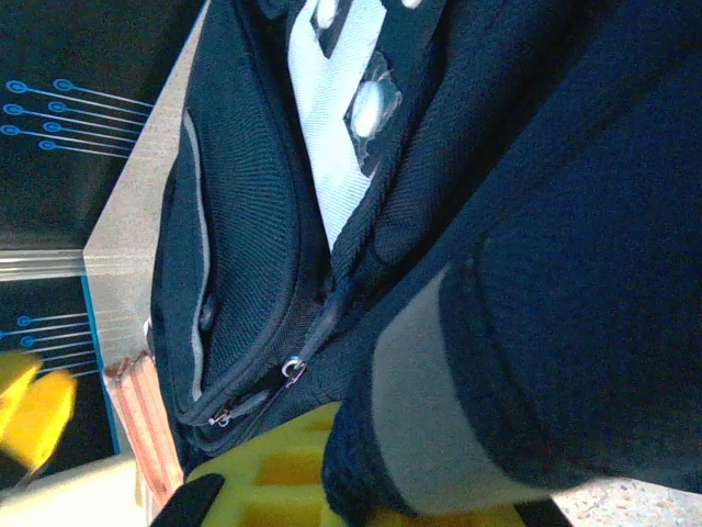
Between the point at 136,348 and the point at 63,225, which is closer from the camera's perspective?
the point at 136,348

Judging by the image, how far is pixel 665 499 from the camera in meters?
0.171

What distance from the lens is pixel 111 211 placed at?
0.647 m

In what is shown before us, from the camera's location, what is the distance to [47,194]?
62.8 cm

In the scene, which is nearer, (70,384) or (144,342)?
(70,384)

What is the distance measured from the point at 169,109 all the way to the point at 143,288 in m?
0.233

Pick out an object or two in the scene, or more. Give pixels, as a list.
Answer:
- bag (494, 329)

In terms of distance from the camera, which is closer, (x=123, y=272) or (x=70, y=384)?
(x=70, y=384)

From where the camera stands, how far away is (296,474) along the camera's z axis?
7.1 centimetres

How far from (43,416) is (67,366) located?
522 mm

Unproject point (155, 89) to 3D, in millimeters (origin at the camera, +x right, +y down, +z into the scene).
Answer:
(-239, -215, 515)

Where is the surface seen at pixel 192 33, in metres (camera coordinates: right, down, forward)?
(-0.162, -0.237, 0.430)

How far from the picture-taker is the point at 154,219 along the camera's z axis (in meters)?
0.525

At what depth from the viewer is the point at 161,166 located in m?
0.500

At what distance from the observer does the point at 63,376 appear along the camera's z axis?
319mm

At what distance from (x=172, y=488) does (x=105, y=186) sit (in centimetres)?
45.0

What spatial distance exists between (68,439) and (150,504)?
0.320m

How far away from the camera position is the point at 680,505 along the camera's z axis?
0.168 metres
